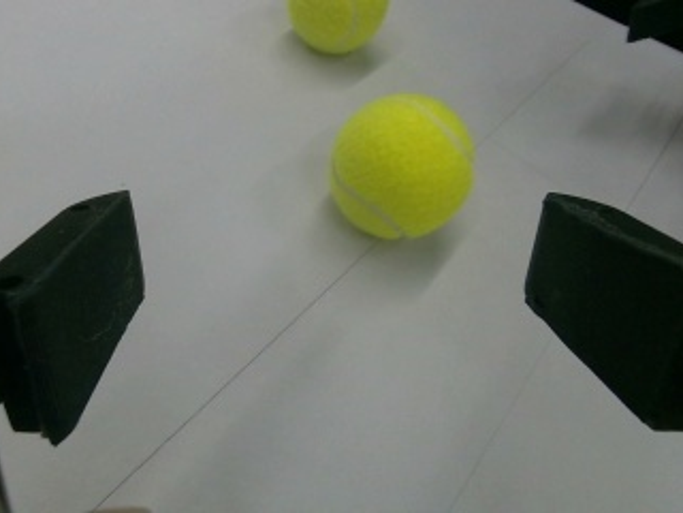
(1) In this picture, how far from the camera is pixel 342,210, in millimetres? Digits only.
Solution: 218
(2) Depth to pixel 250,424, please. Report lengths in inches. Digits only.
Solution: 6.7
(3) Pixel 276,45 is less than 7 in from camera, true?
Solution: no
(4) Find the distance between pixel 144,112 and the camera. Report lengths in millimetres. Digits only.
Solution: 250
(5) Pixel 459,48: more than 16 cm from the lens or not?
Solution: yes
